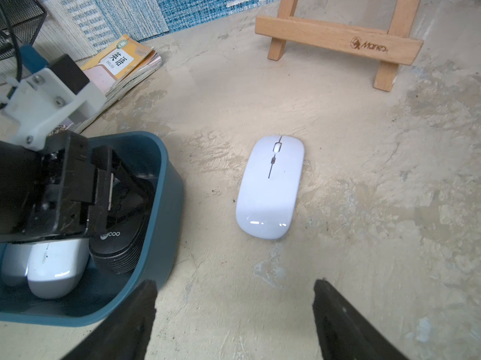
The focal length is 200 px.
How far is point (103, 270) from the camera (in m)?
0.205
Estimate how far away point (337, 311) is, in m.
0.075
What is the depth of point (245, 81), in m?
0.316
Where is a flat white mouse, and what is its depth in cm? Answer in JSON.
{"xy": [270, 187], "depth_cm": 20.0}
